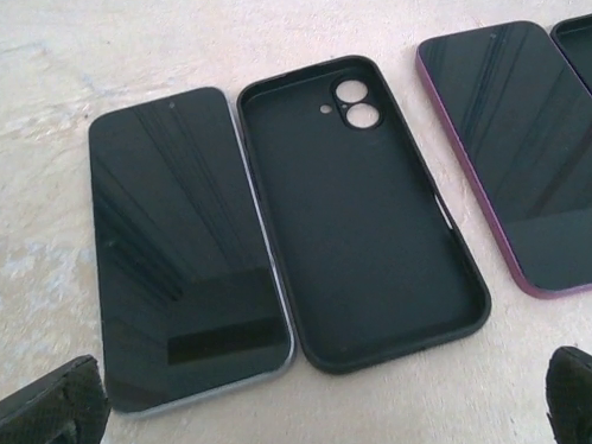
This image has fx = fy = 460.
> Can I get the width of the silver-edged black phone?
a) 325 millimetres
b) 149 millimetres
c) 32 millimetres
d) 69 millimetres
d
> In this image, is the empty black rubber case narrower than 30 millimetres?
a) Yes
b) No
b
> Tell me how far into the scene the empty black rubber case sits, measured from the camera.
a) 384 millimetres
b) 104 millimetres
c) 54 millimetres
d) 200 millimetres
d
